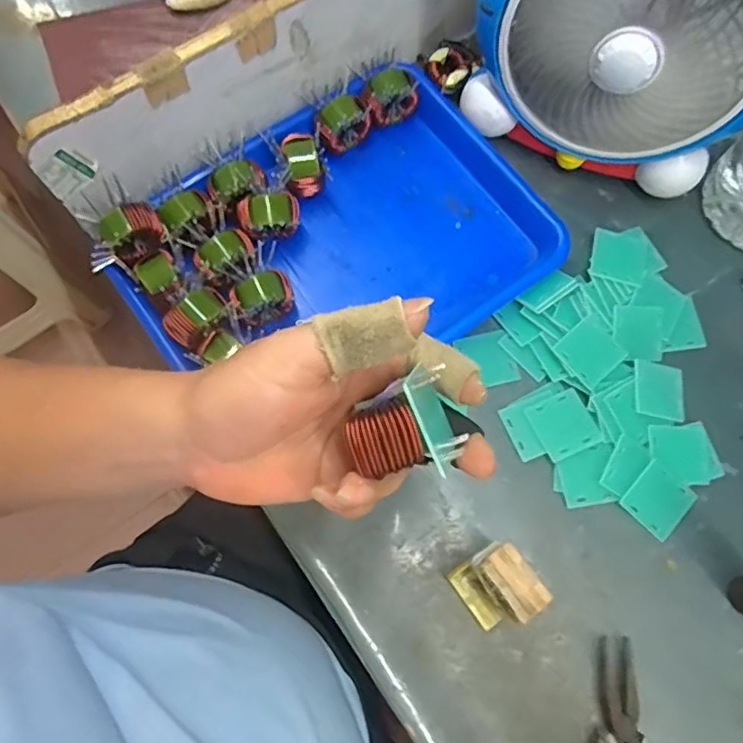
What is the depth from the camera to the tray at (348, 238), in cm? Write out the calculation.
Opposite edges: (169, 368), (491, 145)
Physical size parallel to the image plane ≈ 32.8 cm
Apparent size = √((491 - 169)² + (368 - 145)²) = 392 px
Focal length ≈ 590 px
Distance = focal length · physical size / apparent size = 590 · 32.8 / 392 = 49.4 cm
